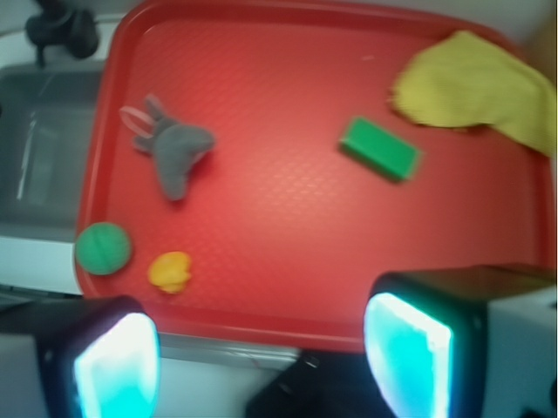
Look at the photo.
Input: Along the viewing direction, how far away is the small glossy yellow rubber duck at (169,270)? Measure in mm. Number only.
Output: 213
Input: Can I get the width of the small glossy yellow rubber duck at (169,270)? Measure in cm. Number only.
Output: 3.1
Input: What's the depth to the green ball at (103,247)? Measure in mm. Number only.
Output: 208
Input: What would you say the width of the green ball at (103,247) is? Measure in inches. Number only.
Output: 1.6
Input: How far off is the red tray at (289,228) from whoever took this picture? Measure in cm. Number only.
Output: 24.0
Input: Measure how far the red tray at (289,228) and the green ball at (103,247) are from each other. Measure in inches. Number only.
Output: 5.7
